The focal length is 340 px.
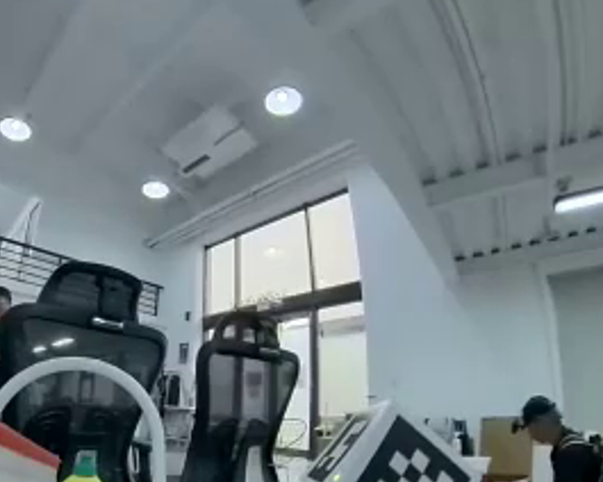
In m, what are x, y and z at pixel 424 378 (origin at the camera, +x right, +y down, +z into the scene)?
(1.605, 1.596, 4.257)

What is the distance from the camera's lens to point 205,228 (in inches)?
265.84

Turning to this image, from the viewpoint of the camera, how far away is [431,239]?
3.631m

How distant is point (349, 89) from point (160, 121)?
3.850m

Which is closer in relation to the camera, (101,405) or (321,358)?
(101,405)

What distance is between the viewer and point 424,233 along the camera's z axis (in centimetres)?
350.6

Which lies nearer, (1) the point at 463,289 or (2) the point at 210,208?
(1) the point at 463,289

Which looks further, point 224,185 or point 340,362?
point 224,185

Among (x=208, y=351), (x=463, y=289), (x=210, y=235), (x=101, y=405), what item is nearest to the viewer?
(x=101, y=405)

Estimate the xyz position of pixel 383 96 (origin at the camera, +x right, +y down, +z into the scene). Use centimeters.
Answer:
(52.8, -88.2, 226.5)

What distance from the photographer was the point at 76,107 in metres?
4.337

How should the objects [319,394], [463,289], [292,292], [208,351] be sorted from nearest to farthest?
[208,351] < [463,289] < [319,394] < [292,292]

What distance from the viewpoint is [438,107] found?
2.438 m

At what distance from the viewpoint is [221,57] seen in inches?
169.67

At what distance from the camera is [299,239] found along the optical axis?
617.8cm

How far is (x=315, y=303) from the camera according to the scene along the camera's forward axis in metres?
5.601

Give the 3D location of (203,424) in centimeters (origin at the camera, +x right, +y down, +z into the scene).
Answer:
(-28.5, 58.9, 97.7)

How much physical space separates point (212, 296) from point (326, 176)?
9.951 ft

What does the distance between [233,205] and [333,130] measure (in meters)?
2.106

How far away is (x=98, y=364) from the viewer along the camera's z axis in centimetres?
29.2

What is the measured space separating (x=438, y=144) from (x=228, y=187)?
13.237 feet

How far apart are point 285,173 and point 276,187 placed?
1.353ft

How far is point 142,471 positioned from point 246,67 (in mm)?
4696
